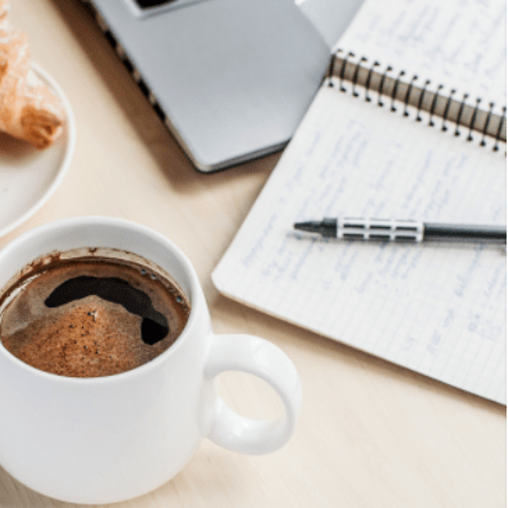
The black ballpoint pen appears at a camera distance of 47.3 cm.
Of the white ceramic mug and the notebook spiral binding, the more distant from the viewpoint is the notebook spiral binding.
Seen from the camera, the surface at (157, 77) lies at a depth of 53.1 cm.
